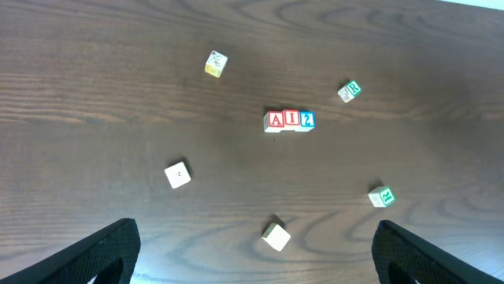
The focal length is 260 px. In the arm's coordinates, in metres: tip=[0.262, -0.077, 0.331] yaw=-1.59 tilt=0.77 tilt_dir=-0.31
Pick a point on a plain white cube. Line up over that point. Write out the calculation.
Plain white cube: pixel (177, 173)
Spot straight below the gripper: (195, 216)
Error right in the picture ≈ -0.034 m
Error up in the picture ≈ 0.063 m
Picture right, in the arm's axes = (cos(yaw), sin(yaw)) = (cos(-1.59), sin(-1.59)) = (-0.019, -1.000)
Picture up, in the arm's axes = (-sin(yaw), cos(yaw)) = (1.000, -0.019)
Move = error right × picture right + error up × picture up = -0.034 × (-0.019, -1.000) + 0.063 × (1.000, -0.019) = (0.064, 0.033) m
Target = tip + move = (0.262, -0.077) + (0.064, 0.033) = (0.326, -0.044) m
Distance to move = √(0.064² + 0.033²) = 0.072 m
Lined up to begin with (within 0.02 m)? 0.072 ≥ 0.02, so no
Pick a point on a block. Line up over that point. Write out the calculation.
Block: pixel (276, 236)
Spot straight below the gripper: (195, 216)
Error right in the picture ≈ 0.127 m
Error up in the picture ≈ -0.029 m
Picture right, in the arm's axes = (cos(yaw), sin(yaw)) = (cos(-1.59), sin(-1.59)) = (-0.019, -1.000)
Picture up, in the arm's axes = (-sin(yaw), cos(yaw)) = (1.000, -0.019)
Move = error right × picture right + error up × picture up = 0.127 × (-0.019, -1.000) + (-0.029) × (1.000, -0.019) = (-0.031, -0.126) m
Target = tip + move = (0.262, -0.077) + (-0.031, -0.126) = (0.231, -0.203) m
Distance to move = √((-0.031)² + (-0.126)²) = 0.130 m
Lined up to begin with (within 0.02 m)? 0.130 ≥ 0.02, so no
